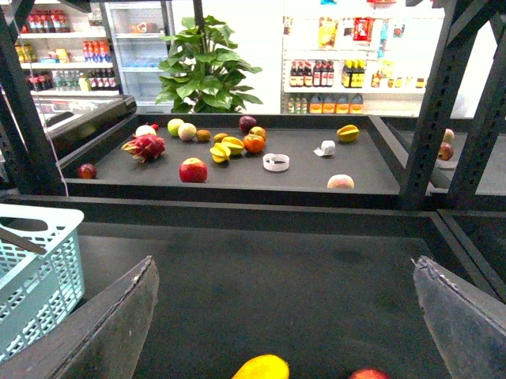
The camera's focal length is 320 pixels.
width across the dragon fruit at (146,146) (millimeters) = 140
